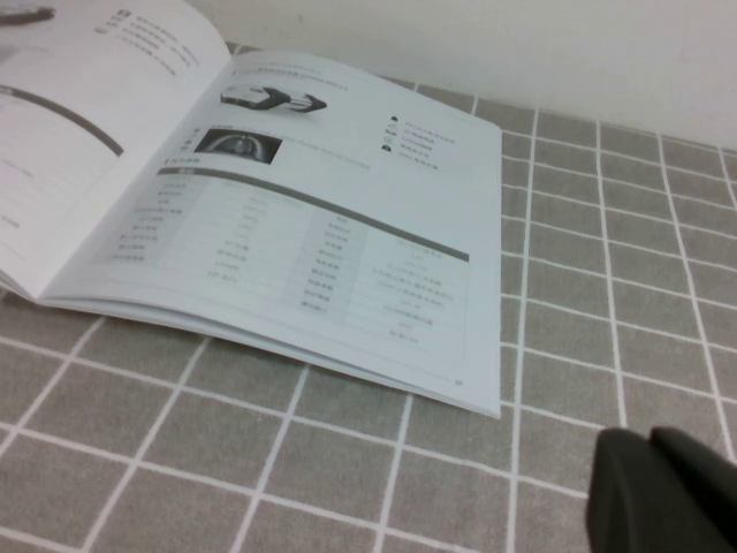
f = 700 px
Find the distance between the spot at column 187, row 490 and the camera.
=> 264 mm
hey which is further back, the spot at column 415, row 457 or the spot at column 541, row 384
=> the spot at column 541, row 384
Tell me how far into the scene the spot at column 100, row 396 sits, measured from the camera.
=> 289 mm
